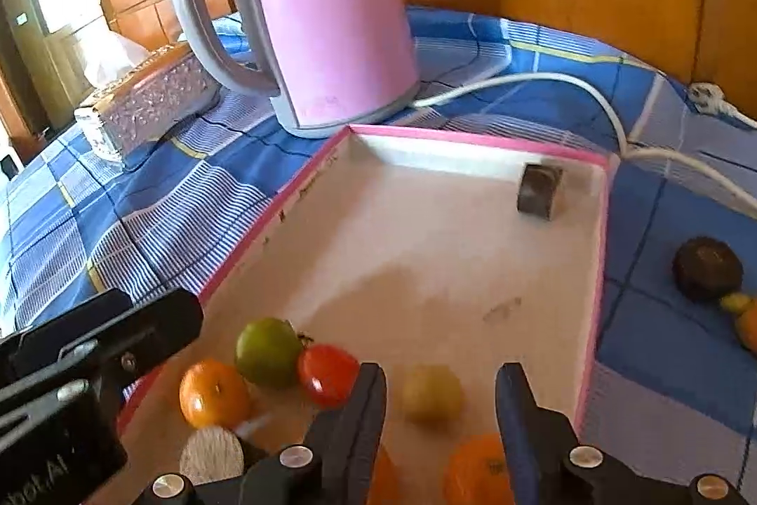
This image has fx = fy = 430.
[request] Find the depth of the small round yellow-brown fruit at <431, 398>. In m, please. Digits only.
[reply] 0.170
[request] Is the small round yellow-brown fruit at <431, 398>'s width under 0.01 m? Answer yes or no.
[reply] No
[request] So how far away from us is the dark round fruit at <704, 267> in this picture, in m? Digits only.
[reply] 0.205
